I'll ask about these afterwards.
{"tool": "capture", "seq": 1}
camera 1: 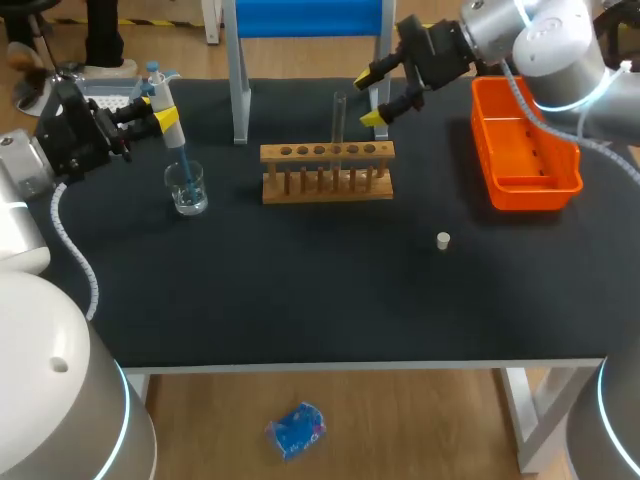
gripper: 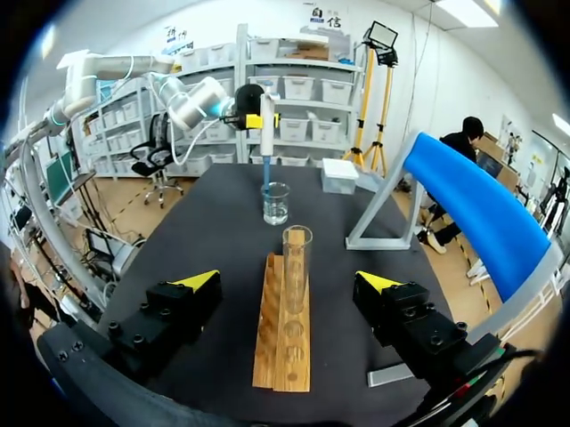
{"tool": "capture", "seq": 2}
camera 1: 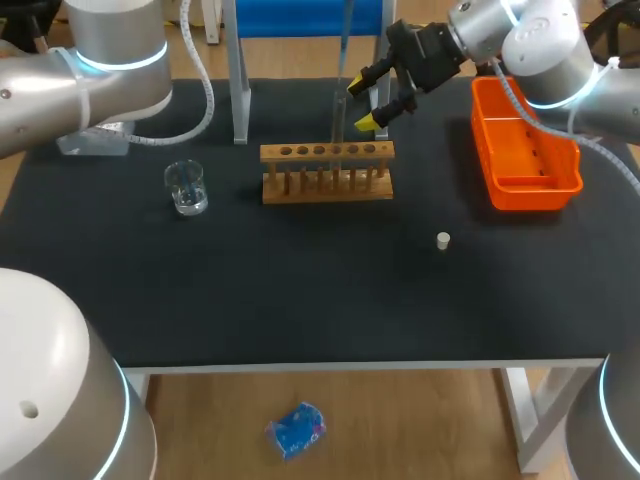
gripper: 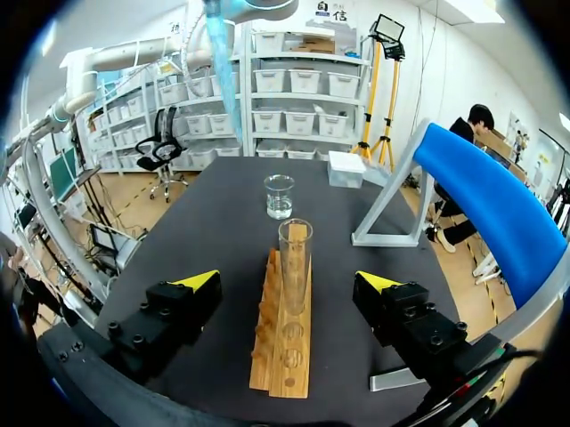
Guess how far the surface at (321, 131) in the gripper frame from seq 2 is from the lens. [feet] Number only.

5.7

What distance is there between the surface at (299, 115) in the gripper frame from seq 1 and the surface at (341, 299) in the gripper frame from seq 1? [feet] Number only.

6.6

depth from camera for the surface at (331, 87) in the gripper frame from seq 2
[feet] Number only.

4.7

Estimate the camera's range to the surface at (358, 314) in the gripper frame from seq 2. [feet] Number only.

0.8

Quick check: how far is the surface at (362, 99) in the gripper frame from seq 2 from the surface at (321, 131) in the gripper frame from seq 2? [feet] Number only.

1.9

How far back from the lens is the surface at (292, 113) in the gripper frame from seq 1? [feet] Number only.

6.5

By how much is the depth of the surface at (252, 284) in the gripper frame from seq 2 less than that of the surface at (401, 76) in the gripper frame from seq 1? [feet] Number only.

4.3

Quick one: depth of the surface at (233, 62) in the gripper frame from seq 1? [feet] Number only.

4.4

